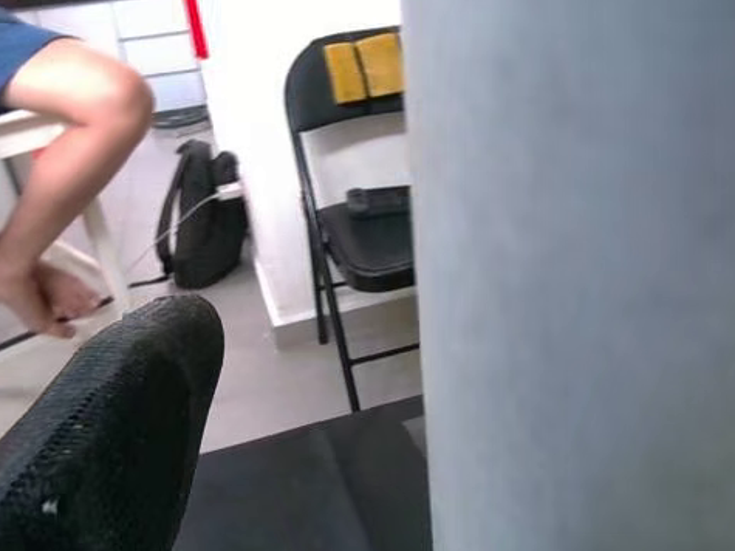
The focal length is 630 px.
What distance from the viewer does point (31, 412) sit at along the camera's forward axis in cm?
6.5

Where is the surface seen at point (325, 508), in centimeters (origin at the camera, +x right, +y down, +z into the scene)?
(-1.6, 8.5, 23.5)

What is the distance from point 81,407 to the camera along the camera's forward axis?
0.064 meters

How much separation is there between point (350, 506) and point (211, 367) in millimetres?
167

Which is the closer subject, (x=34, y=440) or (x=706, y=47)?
(x=706, y=47)

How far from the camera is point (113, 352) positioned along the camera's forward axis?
0.072 metres

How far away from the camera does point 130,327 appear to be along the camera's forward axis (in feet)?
0.262

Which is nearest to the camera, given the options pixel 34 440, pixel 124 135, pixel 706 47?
pixel 706 47

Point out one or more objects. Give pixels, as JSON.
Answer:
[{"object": "black bag", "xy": [203, 220]}]

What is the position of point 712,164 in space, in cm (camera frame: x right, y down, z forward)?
(2.3, -0.7, 4.2)

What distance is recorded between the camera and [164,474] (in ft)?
0.228

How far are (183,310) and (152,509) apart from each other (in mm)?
28

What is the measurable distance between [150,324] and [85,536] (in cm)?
2.8

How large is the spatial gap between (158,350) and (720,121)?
62mm

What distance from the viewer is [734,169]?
0.041 meters

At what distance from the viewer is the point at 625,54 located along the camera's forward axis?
0.041 meters

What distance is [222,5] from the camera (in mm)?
880

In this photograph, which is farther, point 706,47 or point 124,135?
point 124,135
